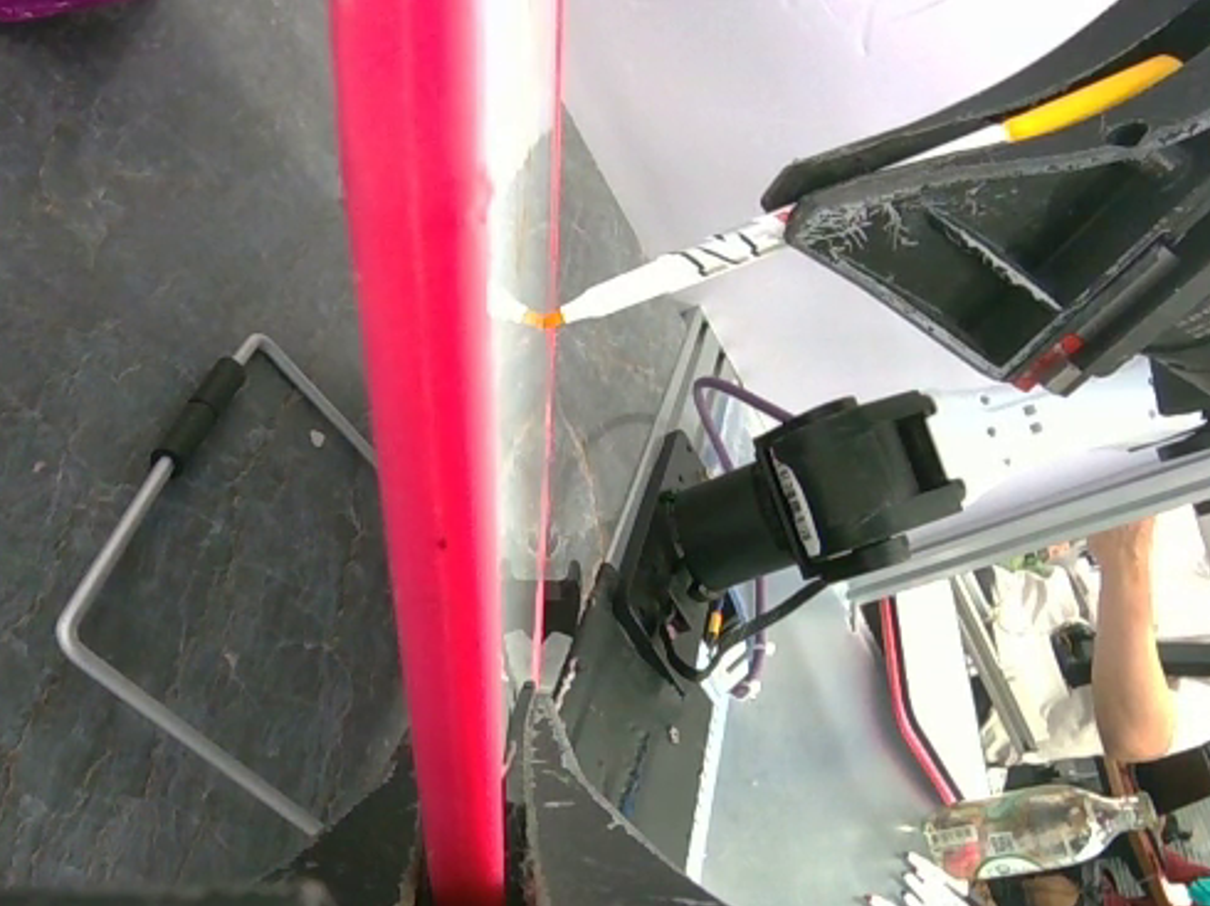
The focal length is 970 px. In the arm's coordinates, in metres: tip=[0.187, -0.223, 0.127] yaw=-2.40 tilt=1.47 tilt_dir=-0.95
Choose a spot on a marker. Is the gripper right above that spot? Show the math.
Marker: at (719, 255)
Where the gripper would land: (57, 865)
Error right in the image ≈ 0.069 m
Error up in the image ≈ 0.150 m
Image right, in the arm's axes = (cos(yaw), sin(yaw)) = (cos(-2.40), sin(-2.40)) = (-0.737, -0.675)
Image up, in the arm's axes = (-sin(yaw), cos(yaw)) = (0.675, -0.737)
Move = error right · image right + error up · image up = 0.069 · (-0.737, -0.675) + 0.150 · (0.675, -0.737) = (0.050, -0.157) m
Goal = tip + move = (0.187, -0.223) + (0.050, -0.157) = (0.237, -0.380) m
Distance to move = √(0.050² + (-0.157)²) = 0.165 m
Lined up (within 0.02 m)? 0.165 ≥ 0.02, so no
